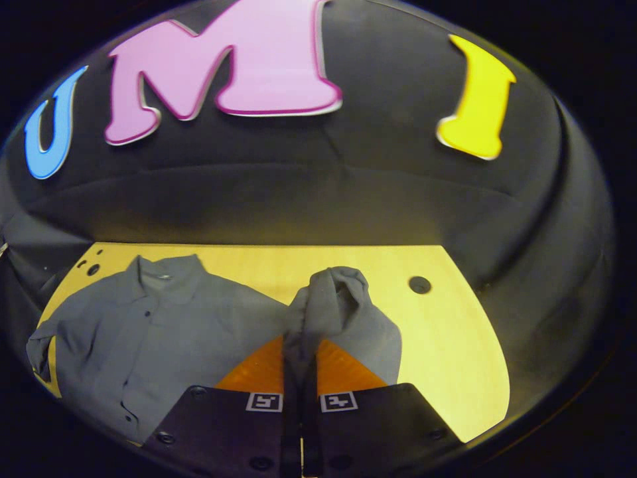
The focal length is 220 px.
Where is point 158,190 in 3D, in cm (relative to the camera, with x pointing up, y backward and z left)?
(10.5, -30.2, 29.1)

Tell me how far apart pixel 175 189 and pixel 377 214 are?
388mm

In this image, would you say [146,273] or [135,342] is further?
[146,273]

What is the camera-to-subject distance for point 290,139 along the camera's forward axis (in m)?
0.27

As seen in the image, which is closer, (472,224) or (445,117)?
(445,117)

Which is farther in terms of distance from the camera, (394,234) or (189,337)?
(394,234)

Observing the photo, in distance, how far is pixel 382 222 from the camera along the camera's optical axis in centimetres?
43.4

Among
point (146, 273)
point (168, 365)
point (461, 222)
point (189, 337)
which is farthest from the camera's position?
point (461, 222)

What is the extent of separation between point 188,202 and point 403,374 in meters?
0.50

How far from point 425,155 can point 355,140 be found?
12.5cm

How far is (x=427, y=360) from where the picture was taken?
0.26m

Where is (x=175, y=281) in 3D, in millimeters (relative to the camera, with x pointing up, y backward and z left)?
(-102, -372, 303)

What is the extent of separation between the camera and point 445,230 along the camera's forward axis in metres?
0.47

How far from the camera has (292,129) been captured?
0.824 feet

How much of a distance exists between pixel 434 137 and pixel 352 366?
0.35 meters

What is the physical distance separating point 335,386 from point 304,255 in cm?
41.0

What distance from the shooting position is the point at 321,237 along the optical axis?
0.47 meters

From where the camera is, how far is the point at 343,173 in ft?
1.06

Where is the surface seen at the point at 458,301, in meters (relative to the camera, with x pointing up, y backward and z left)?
(-0.147, -0.371, -0.308)

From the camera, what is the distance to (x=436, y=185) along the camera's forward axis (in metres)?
0.35

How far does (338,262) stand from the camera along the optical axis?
0.47m

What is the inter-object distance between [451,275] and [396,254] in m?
0.15

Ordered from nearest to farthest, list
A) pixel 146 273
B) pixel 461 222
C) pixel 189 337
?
1. pixel 189 337
2. pixel 146 273
3. pixel 461 222
